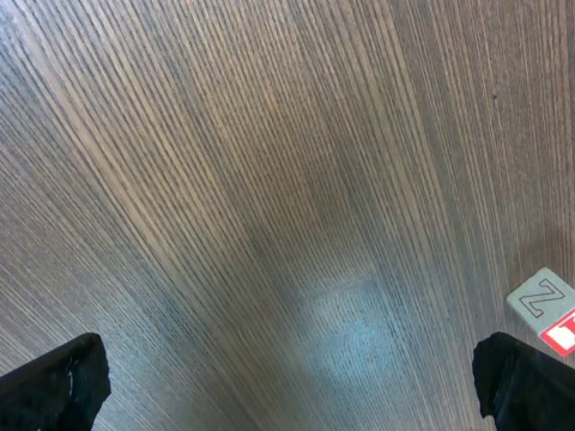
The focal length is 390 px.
[INFO] deeper object, the spot at pixel x=5, y=341 vs the spot at pixel x=411, y=144: spot at pixel x=5, y=341
[INFO] deeper object, the spot at pixel x=468, y=156 vs the spot at pixel x=445, y=41: spot at pixel x=468, y=156
[INFO] deeper object, the spot at pixel x=345, y=24 vs the spot at pixel x=213, y=187: spot at pixel x=213, y=187
[INFO] direct distance the spot at pixel x=345, y=24–the spot at pixel x=468, y=156 (centimetres): 8
[INFO] depth reading for the spot at pixel x=567, y=47 (centimetres): 16
